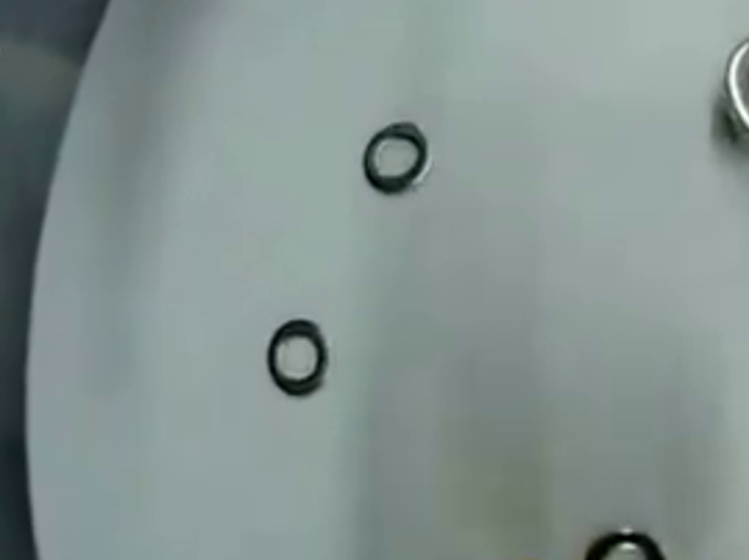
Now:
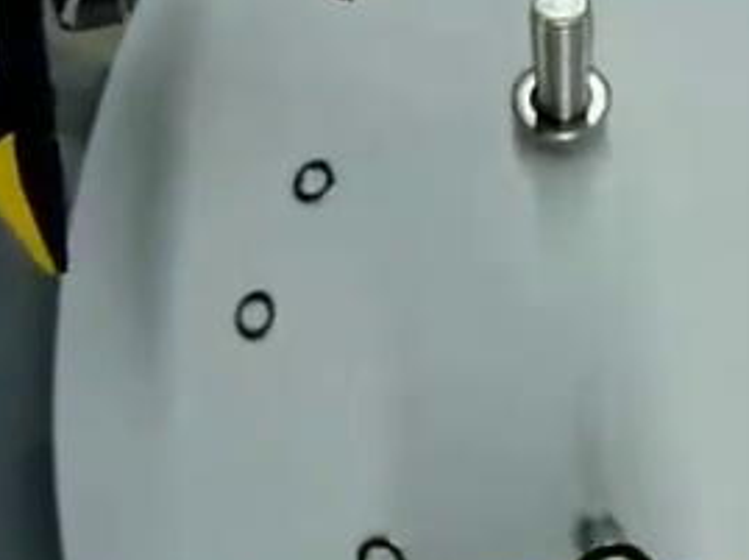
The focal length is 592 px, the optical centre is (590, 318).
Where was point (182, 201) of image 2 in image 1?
[202, 161]
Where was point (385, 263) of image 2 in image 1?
[508, 299]
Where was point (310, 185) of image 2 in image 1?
[391, 164]
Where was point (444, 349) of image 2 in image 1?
[589, 442]
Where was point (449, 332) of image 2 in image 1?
[599, 419]
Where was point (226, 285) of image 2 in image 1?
[260, 297]
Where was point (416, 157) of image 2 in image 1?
[562, 139]
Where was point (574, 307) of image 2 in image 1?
out of view
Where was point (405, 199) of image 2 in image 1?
[542, 203]
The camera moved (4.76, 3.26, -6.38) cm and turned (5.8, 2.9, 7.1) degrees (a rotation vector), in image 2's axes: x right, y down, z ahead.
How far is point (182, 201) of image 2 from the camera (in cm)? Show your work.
In image 1: (202, 161)
Lens distortion: too large to triangulate
Depth by eye ≈ 20.8 cm
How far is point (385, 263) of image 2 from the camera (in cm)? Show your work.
In image 1: (508, 299)
Lens distortion: too large to triangulate
Depth by eye ≈ 20.4 cm
